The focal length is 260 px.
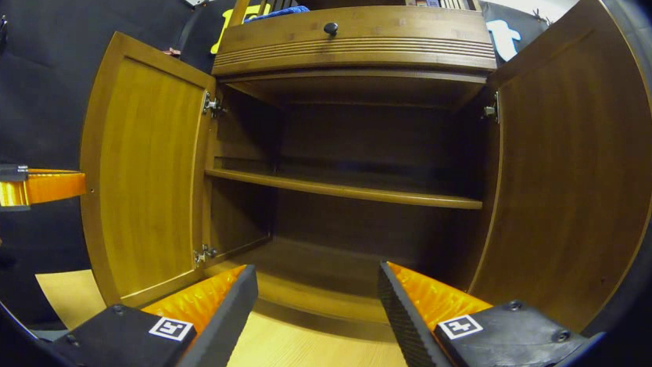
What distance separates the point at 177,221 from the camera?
0.42 m

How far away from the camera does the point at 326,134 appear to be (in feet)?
2.48

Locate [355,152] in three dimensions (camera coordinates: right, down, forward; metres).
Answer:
(0.088, -0.102, 0.736)

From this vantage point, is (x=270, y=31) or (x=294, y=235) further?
(x=294, y=235)

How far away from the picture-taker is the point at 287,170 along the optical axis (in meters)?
0.80

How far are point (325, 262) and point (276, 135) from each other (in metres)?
0.46

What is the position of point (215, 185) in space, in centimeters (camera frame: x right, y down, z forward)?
(-24.6, 0.9, 52.1)

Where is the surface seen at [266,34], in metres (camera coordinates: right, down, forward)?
(-0.122, -0.344, 0.416)

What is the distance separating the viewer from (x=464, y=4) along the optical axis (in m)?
0.39

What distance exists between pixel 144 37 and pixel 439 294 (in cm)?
127.6

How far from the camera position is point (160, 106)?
13.20 inches

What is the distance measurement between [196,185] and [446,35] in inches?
22.56

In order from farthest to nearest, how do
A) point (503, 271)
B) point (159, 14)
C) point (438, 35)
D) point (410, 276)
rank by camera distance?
point (159, 14), point (438, 35), point (503, 271), point (410, 276)

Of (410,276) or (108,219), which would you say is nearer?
(410,276)

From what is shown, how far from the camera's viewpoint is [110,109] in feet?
0.79

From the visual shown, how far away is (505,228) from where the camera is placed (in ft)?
0.90

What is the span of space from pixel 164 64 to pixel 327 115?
0.52 m

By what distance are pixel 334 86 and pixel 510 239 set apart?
0.45m

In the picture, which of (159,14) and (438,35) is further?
(159,14)

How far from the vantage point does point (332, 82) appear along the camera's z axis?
1.487 feet

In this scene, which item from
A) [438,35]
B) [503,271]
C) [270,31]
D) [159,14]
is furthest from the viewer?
[159,14]

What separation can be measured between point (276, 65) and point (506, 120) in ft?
1.33

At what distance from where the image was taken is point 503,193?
0.958 ft
